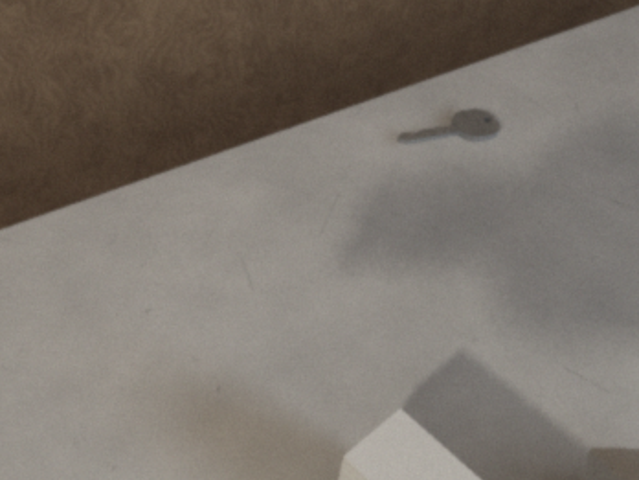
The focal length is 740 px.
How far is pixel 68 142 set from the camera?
1.821ft

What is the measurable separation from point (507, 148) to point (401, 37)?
1.144ft

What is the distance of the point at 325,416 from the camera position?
262 millimetres

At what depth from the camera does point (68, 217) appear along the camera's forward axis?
0.319 meters

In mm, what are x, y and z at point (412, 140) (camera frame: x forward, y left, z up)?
(370, -44, 48)

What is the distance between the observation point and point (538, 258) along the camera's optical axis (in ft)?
1.066

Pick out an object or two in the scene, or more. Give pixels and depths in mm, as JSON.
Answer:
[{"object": "key", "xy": [459, 127], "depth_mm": 378}]

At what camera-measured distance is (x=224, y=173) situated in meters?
0.347

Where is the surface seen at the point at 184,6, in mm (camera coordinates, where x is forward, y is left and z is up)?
(539, 100, 172)

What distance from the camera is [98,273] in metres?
0.298

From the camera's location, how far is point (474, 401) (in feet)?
0.893

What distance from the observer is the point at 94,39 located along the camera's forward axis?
51.2 centimetres
